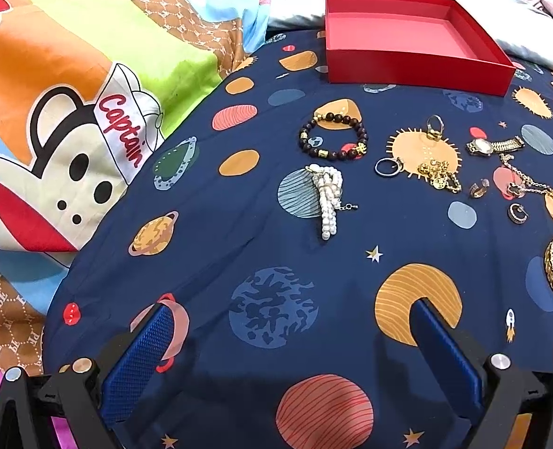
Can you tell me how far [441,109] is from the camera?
25.6cm

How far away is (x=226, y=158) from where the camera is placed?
25.1cm

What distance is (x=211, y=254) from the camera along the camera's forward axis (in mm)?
194

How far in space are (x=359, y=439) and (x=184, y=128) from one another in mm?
322

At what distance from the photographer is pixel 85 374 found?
0.061 m

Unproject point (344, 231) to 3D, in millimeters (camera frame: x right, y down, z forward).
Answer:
(45, 5, 190)

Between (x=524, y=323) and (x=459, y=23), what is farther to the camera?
(x=459, y=23)

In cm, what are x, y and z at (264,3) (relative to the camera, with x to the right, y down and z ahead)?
(-3.1, -45.8, 47.4)

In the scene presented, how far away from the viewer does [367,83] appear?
0.302 metres

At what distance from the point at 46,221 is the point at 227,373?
0.202m

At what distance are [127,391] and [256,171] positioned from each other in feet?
0.628

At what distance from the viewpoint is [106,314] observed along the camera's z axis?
0.175 metres

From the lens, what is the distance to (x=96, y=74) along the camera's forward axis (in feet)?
0.698

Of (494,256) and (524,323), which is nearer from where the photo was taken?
(524,323)

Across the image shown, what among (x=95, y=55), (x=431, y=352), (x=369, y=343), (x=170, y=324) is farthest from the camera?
(x=95, y=55)

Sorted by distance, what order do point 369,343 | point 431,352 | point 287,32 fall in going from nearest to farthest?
point 431,352, point 369,343, point 287,32

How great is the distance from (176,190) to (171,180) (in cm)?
1.6

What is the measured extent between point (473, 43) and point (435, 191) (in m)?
0.338

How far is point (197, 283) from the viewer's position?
0.182 metres

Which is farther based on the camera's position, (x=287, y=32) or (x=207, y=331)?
(x=287, y=32)

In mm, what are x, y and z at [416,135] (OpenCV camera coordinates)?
(129, -83, 238)

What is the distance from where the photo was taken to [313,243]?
0.617 ft

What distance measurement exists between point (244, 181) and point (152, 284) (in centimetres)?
10.7
